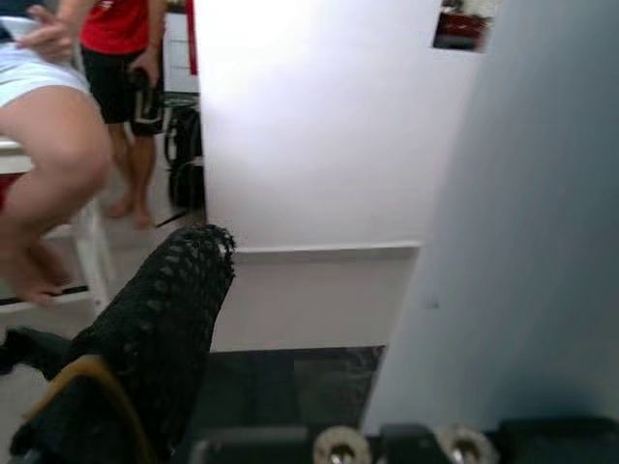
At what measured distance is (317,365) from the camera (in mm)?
335

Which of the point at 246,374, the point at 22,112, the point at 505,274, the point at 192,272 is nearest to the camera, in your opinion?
the point at 505,274

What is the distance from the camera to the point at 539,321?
57 millimetres

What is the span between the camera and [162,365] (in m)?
0.07

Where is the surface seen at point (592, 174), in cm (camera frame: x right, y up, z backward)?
(3.5, 0.7, -4.9)

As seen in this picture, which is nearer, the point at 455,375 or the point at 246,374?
the point at 455,375

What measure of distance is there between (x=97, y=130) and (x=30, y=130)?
109mm

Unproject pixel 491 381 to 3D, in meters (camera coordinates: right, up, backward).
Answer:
(0.028, -0.024, -0.062)

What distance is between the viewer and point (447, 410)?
6.6 cm

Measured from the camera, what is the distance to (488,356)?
61 mm

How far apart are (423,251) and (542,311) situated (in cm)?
2.0

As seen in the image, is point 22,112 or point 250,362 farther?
point 22,112

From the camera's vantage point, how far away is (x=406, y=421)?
72 mm

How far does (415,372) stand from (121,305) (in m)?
0.06

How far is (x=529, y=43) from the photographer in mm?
48

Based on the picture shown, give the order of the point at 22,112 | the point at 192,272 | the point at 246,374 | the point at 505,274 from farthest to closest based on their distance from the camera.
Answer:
1. the point at 22,112
2. the point at 246,374
3. the point at 192,272
4. the point at 505,274

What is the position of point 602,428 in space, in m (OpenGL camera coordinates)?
(0.046, -0.032, -0.063)

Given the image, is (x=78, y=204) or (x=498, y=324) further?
(x=78, y=204)

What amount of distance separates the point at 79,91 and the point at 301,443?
0.91 m

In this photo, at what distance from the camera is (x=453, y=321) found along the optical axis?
6.4 cm

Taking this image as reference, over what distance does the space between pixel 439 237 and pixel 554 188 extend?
0.056 feet

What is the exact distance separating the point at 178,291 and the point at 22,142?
822 mm

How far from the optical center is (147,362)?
6.3 cm
